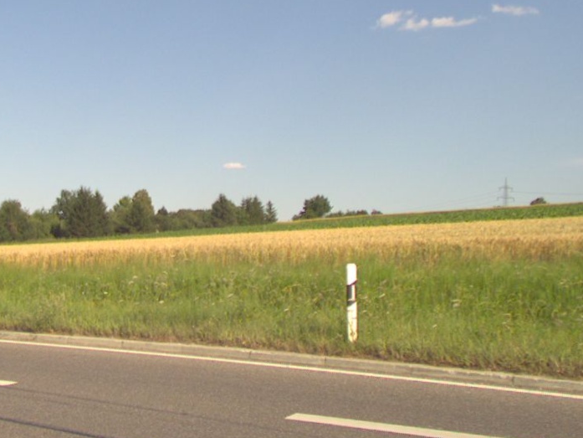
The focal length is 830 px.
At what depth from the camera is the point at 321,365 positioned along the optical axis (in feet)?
32.1

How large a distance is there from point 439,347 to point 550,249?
33.2ft

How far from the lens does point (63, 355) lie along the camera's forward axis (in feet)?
34.7

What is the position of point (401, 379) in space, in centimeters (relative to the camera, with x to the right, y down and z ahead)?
(106, 159, 899)

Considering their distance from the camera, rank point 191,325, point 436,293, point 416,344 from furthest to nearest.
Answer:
point 436,293
point 191,325
point 416,344

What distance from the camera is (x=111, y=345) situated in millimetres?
11200

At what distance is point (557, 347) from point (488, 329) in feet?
2.90

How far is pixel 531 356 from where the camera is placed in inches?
361

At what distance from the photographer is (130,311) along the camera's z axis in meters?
12.6

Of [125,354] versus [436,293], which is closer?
[125,354]

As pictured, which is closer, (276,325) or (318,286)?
(276,325)

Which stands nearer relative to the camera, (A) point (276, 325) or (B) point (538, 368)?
(B) point (538, 368)

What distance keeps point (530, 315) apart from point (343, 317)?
7.88 ft

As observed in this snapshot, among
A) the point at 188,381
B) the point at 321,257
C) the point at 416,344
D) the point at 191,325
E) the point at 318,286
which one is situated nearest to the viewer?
the point at 188,381

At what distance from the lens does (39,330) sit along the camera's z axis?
39.5 ft

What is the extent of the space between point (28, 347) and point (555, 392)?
670cm

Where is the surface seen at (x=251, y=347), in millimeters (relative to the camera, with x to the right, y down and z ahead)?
(-501, 1542, 10461)

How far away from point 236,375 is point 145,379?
38.8 inches

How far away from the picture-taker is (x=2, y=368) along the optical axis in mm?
9455

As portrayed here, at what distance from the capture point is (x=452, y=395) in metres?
8.18

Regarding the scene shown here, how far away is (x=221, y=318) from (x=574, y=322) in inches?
165

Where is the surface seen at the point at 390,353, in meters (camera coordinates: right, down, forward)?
(1.03, 1.44, 9.67)

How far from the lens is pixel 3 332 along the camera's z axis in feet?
40.5
